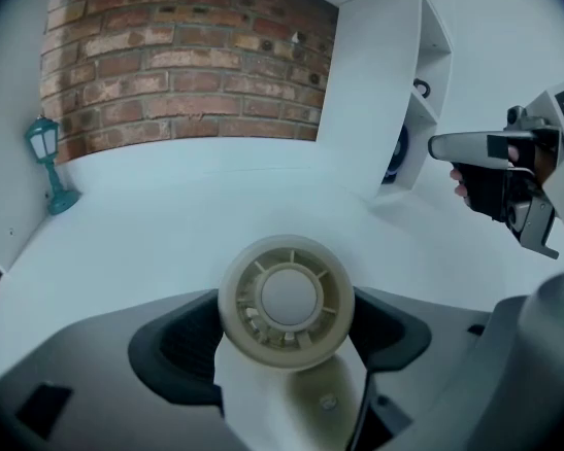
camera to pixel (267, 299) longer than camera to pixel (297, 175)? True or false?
False
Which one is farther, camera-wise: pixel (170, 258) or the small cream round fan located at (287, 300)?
pixel (170, 258)
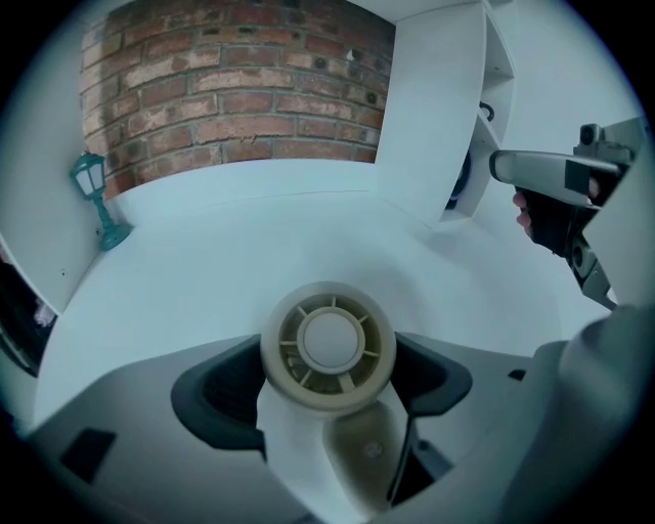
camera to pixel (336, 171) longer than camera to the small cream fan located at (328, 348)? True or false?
True
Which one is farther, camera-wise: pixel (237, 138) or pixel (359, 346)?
pixel (237, 138)
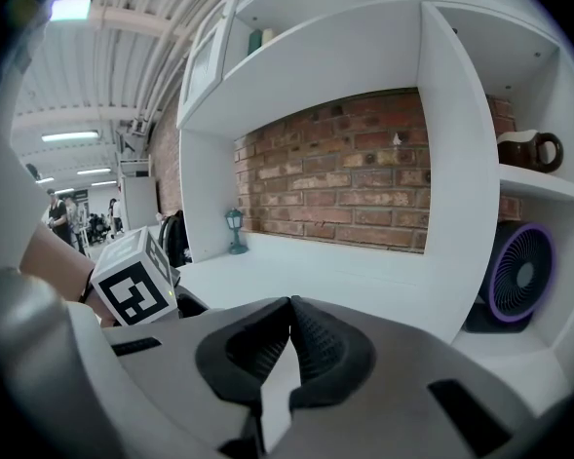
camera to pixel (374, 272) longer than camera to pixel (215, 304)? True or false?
True
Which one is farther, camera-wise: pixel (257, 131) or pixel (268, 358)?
pixel (257, 131)
